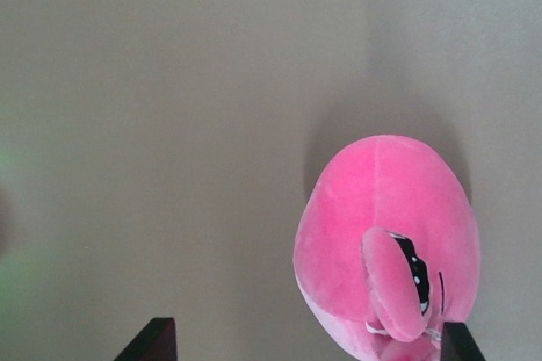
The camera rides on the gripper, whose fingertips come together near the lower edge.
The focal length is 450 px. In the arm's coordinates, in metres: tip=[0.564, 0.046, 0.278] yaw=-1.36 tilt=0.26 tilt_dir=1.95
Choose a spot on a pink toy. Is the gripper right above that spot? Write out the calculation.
Pink toy: at (387, 254)
Where the gripper would land: (358, 271)
Error right in the picture: about 0.015 m
Error up in the picture: about 0.009 m
Picture right, in the arm's axes = (cos(yaw), sin(yaw)) = (cos(-1.36), sin(-1.36)) = (0.209, -0.978)
Picture up, in the arm's axes = (-sin(yaw), cos(yaw)) = (0.978, 0.209)
Move = error right * picture right + error up * picture up = 0.015 * (0.209, -0.978) + 0.009 * (0.978, 0.209) = (0.012, -0.013) m
Target = tip + move = (0.564, 0.046) + (0.012, -0.013) = (0.576, 0.033) m
Length of the move = sqrt(0.012^2 + (-0.013)^2) = 0.018 m
Lined up (within 0.02 m)? 0.018 < 0.02, so yes
